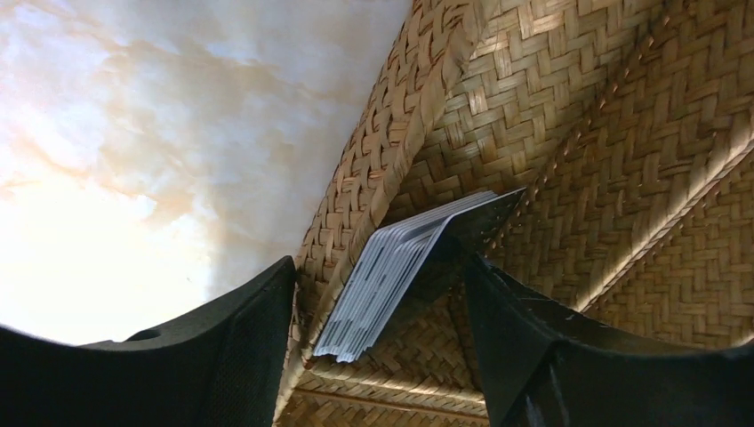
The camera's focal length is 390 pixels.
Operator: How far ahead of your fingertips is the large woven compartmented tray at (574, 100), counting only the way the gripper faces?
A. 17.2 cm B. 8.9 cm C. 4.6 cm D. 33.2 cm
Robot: C
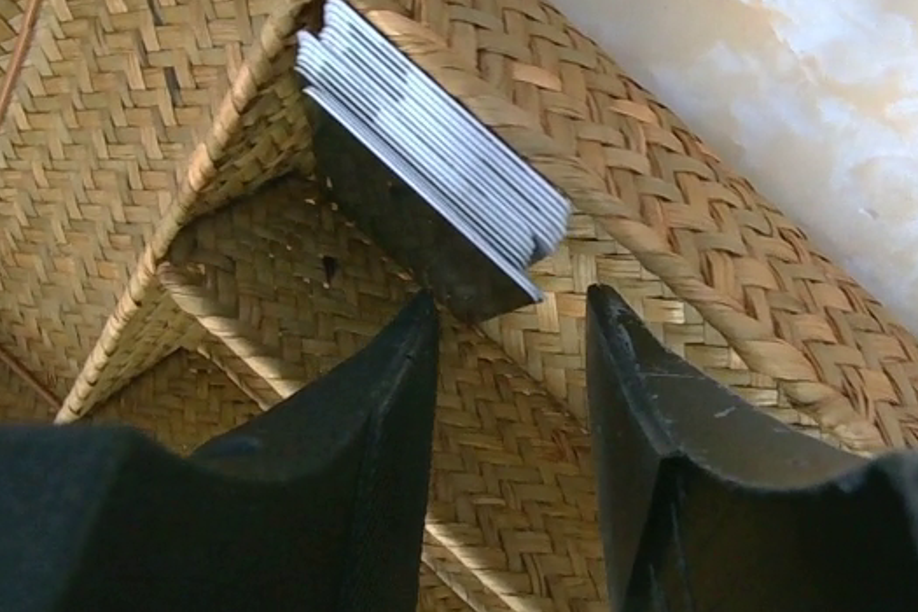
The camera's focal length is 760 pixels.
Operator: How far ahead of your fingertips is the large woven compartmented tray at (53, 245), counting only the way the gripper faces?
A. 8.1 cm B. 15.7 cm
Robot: A
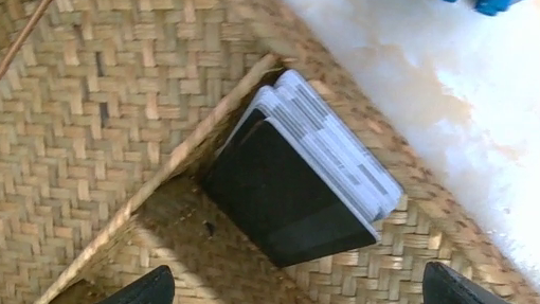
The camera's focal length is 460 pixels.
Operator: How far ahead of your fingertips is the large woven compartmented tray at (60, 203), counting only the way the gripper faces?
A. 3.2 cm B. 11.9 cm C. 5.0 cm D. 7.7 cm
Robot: D
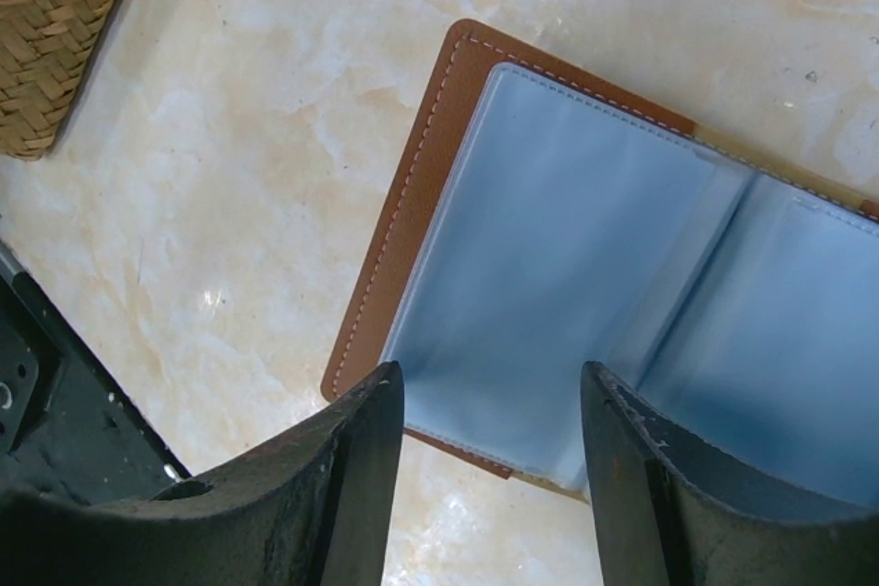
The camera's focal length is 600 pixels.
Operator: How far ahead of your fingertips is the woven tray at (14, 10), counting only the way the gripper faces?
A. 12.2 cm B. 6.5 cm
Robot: A
